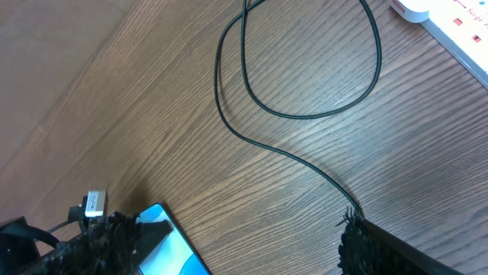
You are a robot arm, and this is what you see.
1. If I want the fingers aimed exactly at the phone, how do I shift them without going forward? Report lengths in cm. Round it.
11 cm left and 28 cm down in the gripper's frame.
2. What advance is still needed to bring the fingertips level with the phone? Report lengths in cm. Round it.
Approx. 21 cm.
